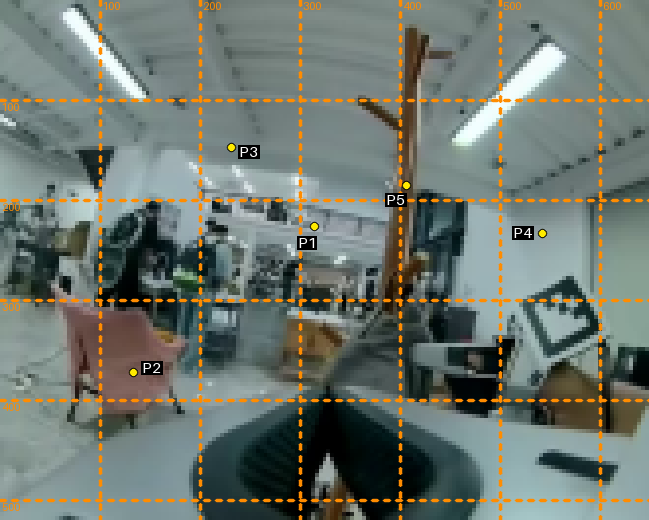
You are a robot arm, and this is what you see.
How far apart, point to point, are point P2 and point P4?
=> 460cm
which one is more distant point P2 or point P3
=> point P3
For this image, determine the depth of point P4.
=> 261cm
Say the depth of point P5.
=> 37cm
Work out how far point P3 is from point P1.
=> 196cm
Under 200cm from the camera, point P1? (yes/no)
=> no
